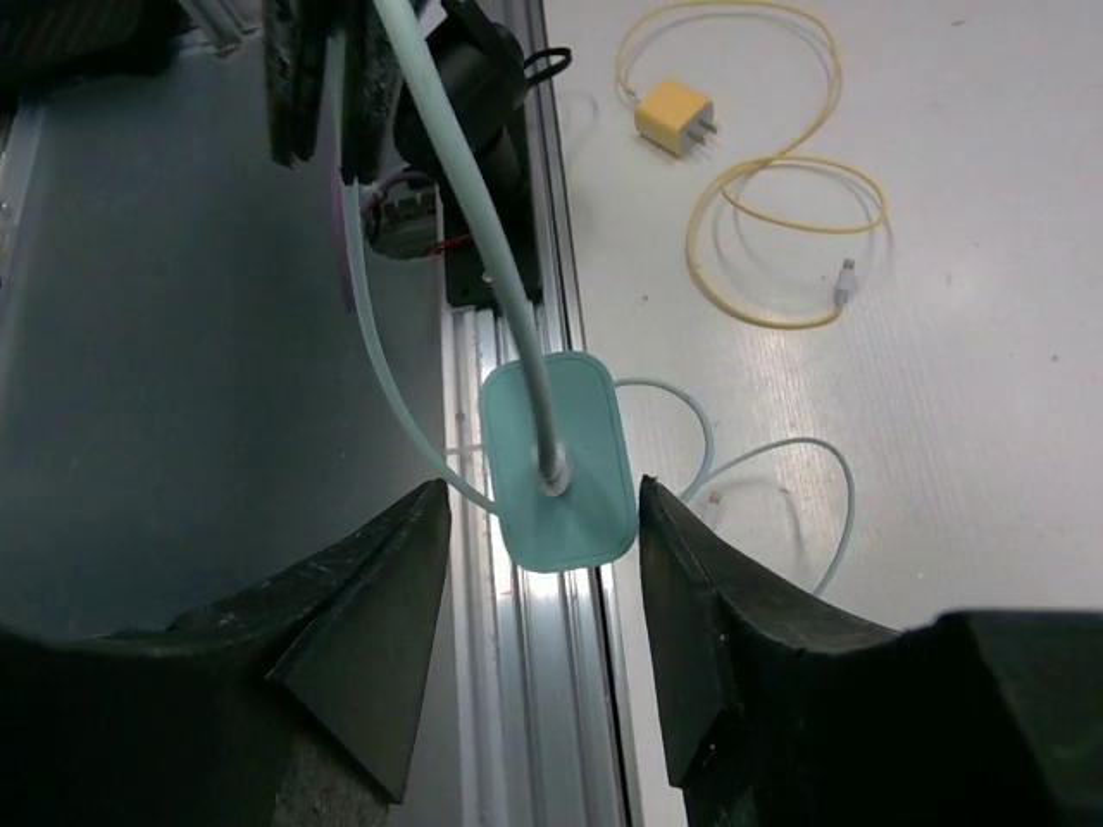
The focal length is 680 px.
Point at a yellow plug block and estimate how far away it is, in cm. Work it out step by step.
Position in the image: (673, 116)
Edge pixels: (651, 93), (699, 140)
Span in pixels = √((699 - 651)² + (140 - 93)²) = 67 px
Physical span ≈ 5.0 cm
Distance = focal length · physical span / span in pixels = 680 · 5.0 / 67 = 50.7 cm
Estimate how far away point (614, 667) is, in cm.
39.2
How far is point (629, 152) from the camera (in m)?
0.522
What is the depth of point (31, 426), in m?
0.544
